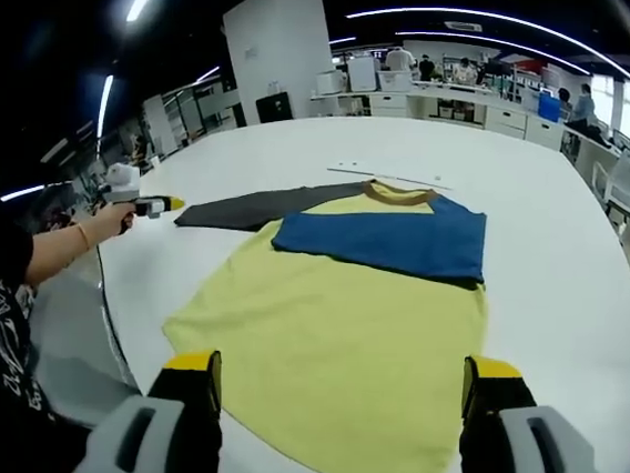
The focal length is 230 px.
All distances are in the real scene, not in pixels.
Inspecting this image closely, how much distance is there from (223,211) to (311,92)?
2.634m

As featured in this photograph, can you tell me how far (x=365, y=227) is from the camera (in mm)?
336

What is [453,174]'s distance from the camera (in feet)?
1.408

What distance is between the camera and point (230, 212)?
1.515ft

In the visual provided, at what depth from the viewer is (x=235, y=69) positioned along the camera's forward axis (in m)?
2.421

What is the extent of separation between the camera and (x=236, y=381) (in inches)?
7.68

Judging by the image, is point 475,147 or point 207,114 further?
point 207,114

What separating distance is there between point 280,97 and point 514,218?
2655 mm

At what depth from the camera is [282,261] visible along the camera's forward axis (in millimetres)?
318

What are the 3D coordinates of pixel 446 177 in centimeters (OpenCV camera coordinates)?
(27.4, -12.9, 42.7)

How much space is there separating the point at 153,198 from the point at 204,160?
0.639 m

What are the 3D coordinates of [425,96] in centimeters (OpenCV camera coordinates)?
(95.9, -129.9, 167.3)

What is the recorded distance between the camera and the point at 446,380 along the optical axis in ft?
0.504

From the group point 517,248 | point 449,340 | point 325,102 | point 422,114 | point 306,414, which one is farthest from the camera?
point 325,102

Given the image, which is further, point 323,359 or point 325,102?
point 325,102

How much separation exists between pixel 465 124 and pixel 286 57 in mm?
3020

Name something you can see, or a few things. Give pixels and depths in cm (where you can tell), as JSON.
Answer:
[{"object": "blue sleeve", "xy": [387, 241], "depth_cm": 30.4}, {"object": "white table", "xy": [559, 297]}, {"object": "thin pale strip", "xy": [387, 177], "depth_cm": 46.2}, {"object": "yellow shirt", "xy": [337, 331], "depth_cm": 22.1}]

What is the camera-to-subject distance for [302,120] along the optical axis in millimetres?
1187
